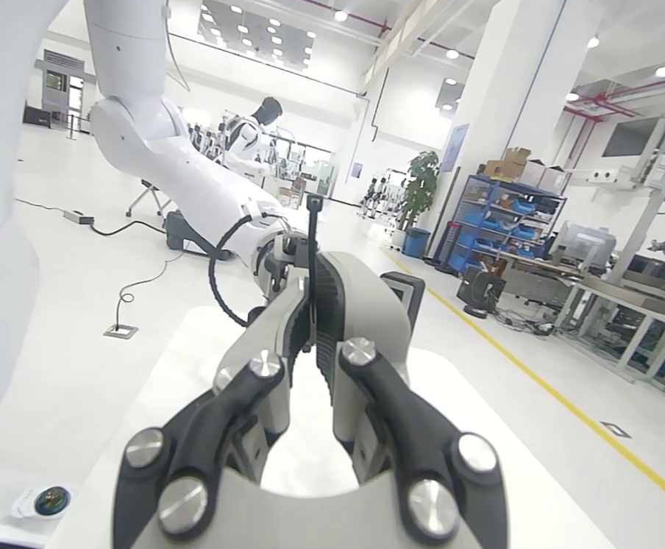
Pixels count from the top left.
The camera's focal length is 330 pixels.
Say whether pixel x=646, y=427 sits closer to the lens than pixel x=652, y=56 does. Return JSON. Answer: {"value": true}
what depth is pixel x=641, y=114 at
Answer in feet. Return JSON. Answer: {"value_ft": 19.6}
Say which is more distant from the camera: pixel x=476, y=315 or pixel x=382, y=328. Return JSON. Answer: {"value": "pixel x=476, y=315"}
